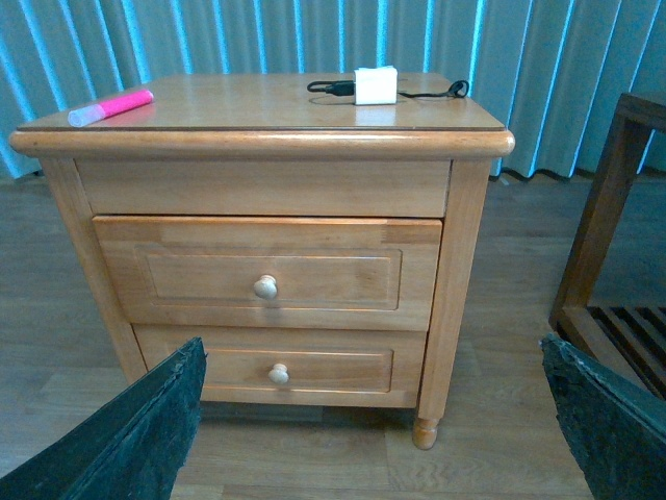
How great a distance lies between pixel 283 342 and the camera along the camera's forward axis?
518 mm

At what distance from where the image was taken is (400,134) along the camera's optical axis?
373mm

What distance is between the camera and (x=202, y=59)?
139.8 cm

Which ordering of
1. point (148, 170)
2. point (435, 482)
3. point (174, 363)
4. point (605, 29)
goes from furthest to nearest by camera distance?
1. point (605, 29)
2. point (435, 482)
3. point (148, 170)
4. point (174, 363)

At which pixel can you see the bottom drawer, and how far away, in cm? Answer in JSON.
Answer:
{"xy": [278, 369], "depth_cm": 53.1}

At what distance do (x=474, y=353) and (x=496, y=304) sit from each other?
176 millimetres

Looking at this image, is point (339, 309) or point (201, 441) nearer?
point (339, 309)

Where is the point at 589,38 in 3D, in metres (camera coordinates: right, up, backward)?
(0.820, 0.696, -1.315)

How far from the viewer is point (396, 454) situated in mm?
626

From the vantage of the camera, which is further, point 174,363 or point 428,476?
point 428,476

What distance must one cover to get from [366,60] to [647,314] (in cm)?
110.5

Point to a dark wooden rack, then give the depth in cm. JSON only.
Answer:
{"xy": [596, 229], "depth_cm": 75.5}

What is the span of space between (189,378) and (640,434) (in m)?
0.087

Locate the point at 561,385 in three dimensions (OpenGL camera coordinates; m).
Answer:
(0.052, -0.030, -0.093)

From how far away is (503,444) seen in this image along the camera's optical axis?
0.636 m

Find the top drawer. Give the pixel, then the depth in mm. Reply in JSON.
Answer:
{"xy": [267, 271], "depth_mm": 458}

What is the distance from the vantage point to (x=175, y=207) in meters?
0.430

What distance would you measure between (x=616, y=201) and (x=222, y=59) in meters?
1.240

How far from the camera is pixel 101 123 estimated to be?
15.86 inches

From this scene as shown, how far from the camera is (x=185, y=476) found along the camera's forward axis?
0.604 metres
